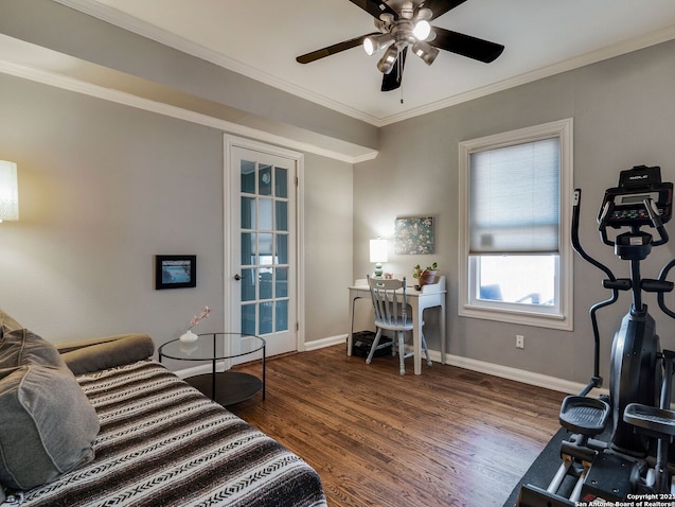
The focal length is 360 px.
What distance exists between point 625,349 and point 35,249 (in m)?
3.70

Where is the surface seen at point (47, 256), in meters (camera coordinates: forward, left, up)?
(2.51, 2.03, -0.02)

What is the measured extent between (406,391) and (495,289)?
131cm

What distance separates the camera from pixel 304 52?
2799 mm

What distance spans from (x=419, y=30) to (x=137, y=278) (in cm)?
266

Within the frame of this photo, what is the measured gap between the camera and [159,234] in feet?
9.93

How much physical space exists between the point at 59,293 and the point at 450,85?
362 cm

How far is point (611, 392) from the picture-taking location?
2.00 meters

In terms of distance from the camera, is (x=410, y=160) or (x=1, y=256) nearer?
(x=1, y=256)

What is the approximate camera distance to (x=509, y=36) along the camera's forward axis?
2579 millimetres

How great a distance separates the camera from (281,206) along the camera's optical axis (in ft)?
12.9

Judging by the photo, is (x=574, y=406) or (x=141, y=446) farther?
(x=574, y=406)

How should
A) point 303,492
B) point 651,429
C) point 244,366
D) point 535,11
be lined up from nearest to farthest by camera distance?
point 303,492
point 651,429
point 535,11
point 244,366

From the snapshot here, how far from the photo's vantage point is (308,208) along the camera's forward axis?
4157mm

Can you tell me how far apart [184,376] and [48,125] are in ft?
7.22

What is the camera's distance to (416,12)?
191 cm

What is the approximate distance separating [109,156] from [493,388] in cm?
360

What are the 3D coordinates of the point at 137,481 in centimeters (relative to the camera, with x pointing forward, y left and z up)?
(105, 59, -67)

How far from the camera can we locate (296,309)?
4055mm

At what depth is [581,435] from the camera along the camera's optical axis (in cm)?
180

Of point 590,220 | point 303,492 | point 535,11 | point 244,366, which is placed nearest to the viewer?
point 303,492

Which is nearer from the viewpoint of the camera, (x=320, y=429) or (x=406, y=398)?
(x=320, y=429)

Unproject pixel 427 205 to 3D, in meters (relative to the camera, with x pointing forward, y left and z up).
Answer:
(3.81, -0.95, 0.51)
